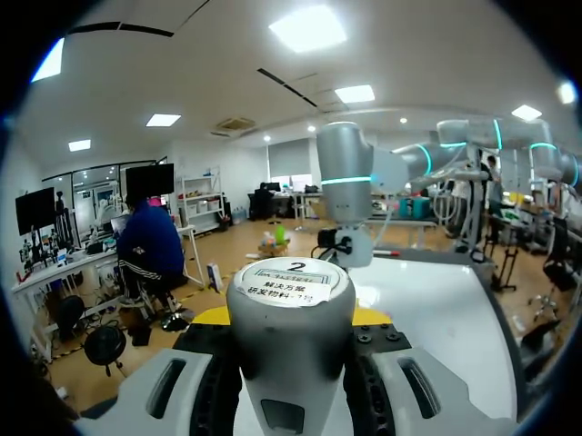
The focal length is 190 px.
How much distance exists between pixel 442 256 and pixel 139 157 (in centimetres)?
630.2

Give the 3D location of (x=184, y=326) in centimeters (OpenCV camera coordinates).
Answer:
(-96.3, 87.8, 129.0)

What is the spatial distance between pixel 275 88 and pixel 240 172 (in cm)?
327.2

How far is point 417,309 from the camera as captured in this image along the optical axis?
0.377 metres

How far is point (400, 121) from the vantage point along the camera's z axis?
3548 mm

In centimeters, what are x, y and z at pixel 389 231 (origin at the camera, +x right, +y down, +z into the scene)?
(186.5, 12.3, 351.3)

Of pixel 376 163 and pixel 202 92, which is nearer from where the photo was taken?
pixel 376 163

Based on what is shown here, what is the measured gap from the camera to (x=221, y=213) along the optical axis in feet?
15.971

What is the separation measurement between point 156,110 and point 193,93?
824 mm

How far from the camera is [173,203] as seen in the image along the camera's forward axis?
13.558 feet

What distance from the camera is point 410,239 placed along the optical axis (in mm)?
2413

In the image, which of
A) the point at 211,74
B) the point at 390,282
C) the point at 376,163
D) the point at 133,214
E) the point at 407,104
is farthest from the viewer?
the point at 407,104

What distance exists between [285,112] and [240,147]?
7.542ft

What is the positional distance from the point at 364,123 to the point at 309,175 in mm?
2194

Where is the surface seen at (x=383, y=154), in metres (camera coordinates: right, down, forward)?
(0.184, -0.148, 0.357)

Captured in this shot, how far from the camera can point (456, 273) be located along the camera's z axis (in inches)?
18.99

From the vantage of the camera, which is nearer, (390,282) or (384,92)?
(390,282)

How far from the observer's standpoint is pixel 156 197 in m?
1.829

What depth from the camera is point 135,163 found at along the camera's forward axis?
12.476 feet

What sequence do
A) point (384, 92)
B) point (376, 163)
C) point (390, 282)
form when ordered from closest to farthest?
point (376, 163) → point (390, 282) → point (384, 92)

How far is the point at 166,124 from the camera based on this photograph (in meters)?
2.830

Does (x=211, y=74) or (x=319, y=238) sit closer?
(x=319, y=238)

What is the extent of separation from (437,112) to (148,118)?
18.382 feet
